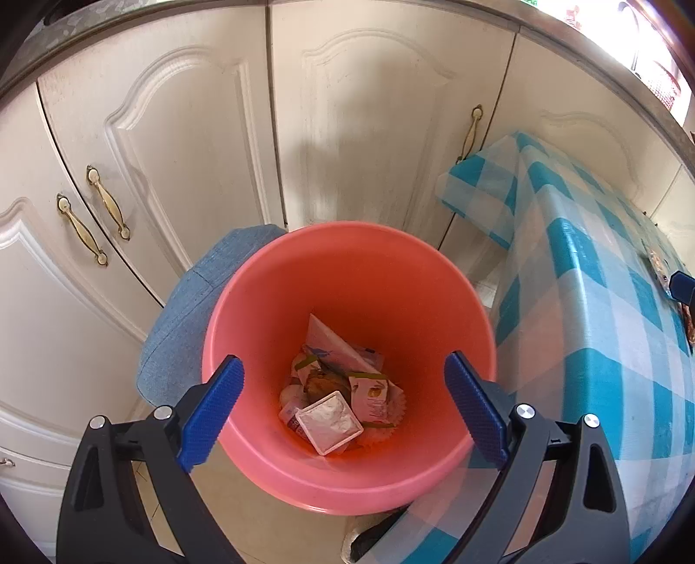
Distance of the pink bucket at <348, 278> from the lens?
Around 27 cm.
Estimate depth: the point at <474, 145>.
That's 37 cm.
How far off is the point at <338, 224> from whoever took this picture?
Roughly 23 cm from the viewpoint.
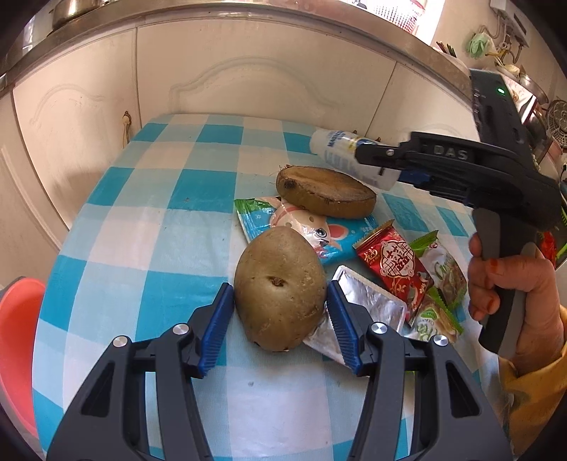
Distance of the whole brown potato at <276, 262> from the lens?
Around 11 cm.
Estimate depth: the point at <323, 101>.
That's 30 cm.
How far off is the red wrapper at <393, 266> from whoever took this picture?
Roughly 15 cm from the viewpoint.
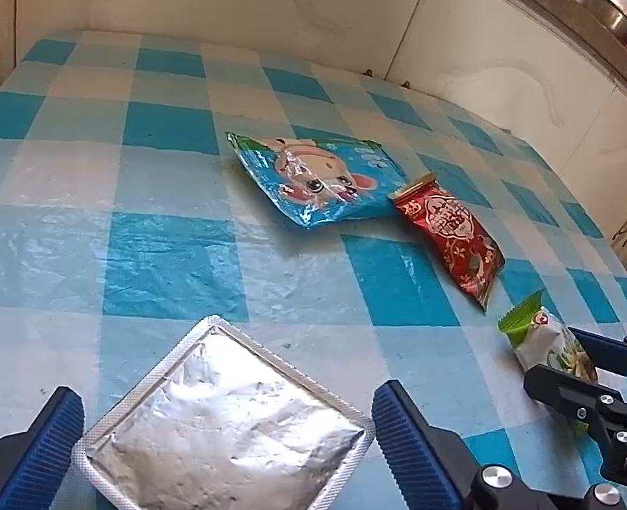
Distance of the point at <220, 485> from the lens?
Around 9 cm.
Estimate depth: the table at <68, 267>.
That's 15 cm.
How far off is the point at <132, 292> from whoever took this picture?
Roughly 15 cm from the viewpoint.
